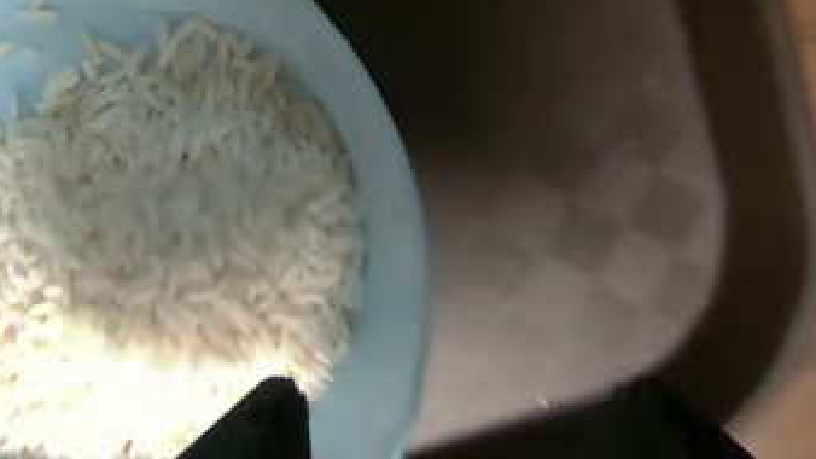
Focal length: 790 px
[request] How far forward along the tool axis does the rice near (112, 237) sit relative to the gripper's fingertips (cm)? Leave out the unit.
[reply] 4.1
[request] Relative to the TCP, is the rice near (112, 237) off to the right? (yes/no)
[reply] no
